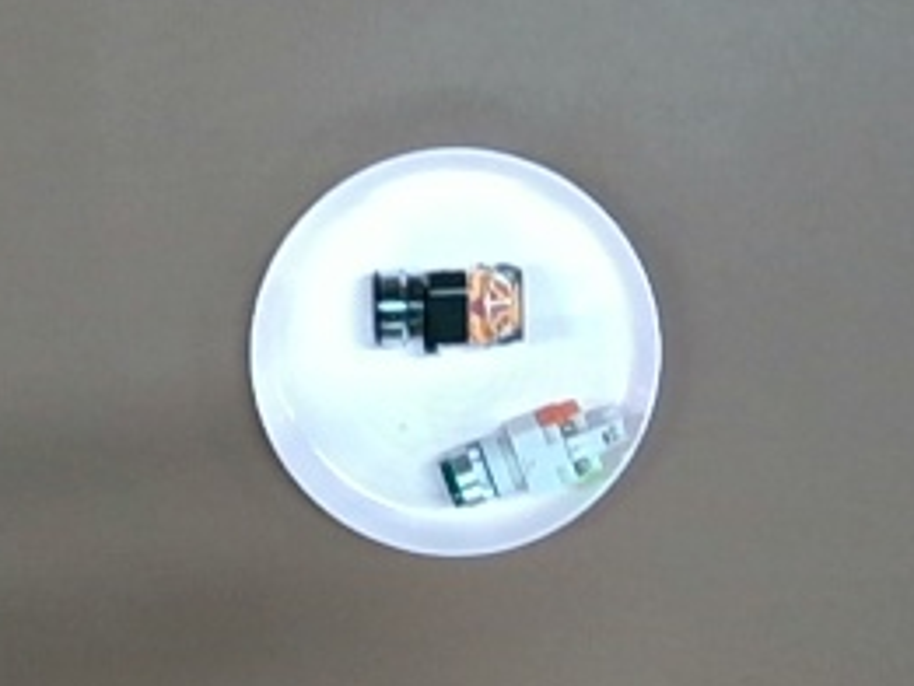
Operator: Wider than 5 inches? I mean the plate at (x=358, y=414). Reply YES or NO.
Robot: YES
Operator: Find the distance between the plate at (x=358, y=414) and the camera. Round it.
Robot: I'd say 63 centimeters.
